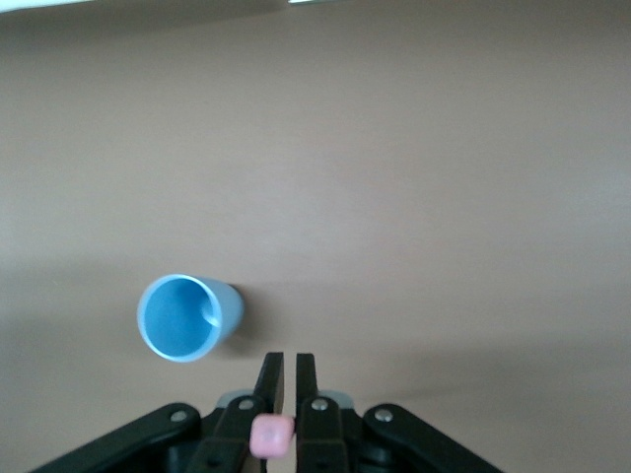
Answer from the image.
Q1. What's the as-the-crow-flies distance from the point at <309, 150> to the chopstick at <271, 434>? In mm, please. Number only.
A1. 390

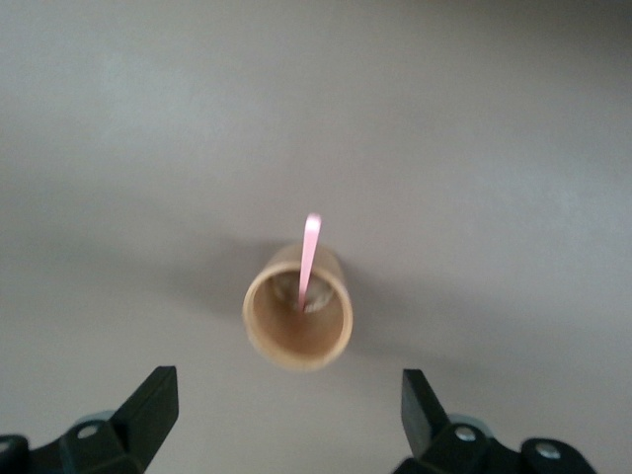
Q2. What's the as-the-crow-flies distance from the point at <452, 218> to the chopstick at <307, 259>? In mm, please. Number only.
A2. 221

